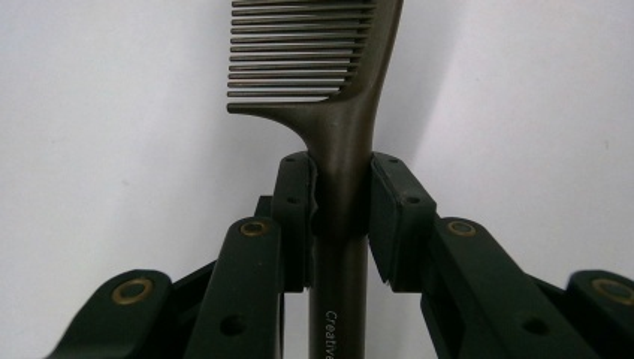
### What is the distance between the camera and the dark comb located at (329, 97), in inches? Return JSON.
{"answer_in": 3.6}

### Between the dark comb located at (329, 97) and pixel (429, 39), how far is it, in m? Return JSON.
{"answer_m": 0.085}

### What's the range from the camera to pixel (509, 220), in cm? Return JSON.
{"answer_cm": 14.2}

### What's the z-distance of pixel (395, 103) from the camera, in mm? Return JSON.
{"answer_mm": 148}

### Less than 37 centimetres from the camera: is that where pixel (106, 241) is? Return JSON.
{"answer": true}

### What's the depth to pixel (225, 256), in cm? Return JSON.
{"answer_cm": 6.4}

